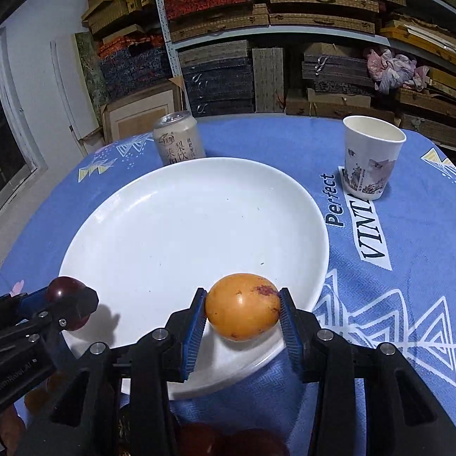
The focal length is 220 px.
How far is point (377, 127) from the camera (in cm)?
19.3
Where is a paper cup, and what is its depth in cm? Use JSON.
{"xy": [373, 141], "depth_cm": 16.2}
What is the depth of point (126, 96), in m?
0.997
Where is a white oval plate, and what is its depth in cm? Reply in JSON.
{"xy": [192, 223], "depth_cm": 21.9}
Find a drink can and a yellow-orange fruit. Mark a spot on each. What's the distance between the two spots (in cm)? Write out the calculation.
Drink can: pixel (176, 136), depth ≈ 24.3 cm
Yellow-orange fruit: pixel (242, 304), depth ≈ 10.1 cm
Difference in the image plane ≈ 18.2 cm
Depth difference = 24.3 − 10.1 = 14.2 cm
Distance = √(difference in the image plane² + depth difference²) = √(18.2² + 14.2²) = 23.1 cm
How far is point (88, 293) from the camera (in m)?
0.117
